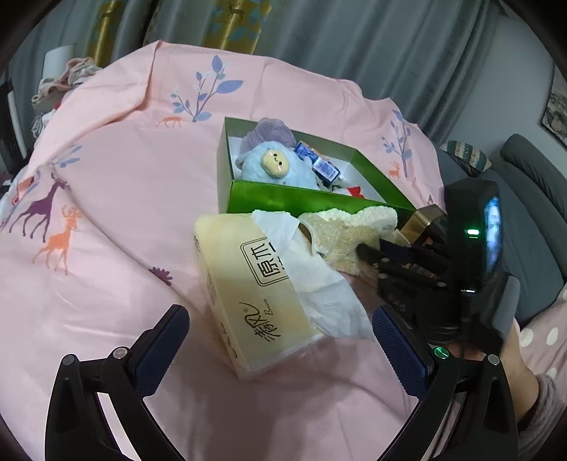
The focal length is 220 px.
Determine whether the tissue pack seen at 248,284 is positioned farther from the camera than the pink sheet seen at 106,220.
No.
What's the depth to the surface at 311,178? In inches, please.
9.6 in.
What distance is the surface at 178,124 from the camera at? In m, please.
0.356 m.
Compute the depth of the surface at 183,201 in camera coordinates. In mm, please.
237 mm.
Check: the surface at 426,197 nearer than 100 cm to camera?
Yes.
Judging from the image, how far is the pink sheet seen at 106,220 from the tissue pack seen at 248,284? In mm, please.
176 mm.
